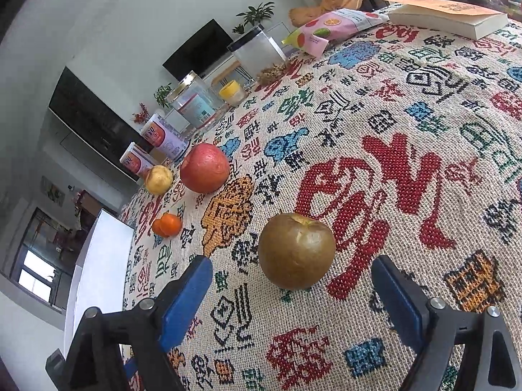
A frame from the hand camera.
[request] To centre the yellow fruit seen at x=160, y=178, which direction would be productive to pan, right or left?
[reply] left
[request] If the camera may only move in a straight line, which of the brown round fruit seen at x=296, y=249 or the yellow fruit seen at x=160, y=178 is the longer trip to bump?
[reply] the yellow fruit
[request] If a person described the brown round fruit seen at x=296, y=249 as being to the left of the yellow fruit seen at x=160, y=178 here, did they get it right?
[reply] no
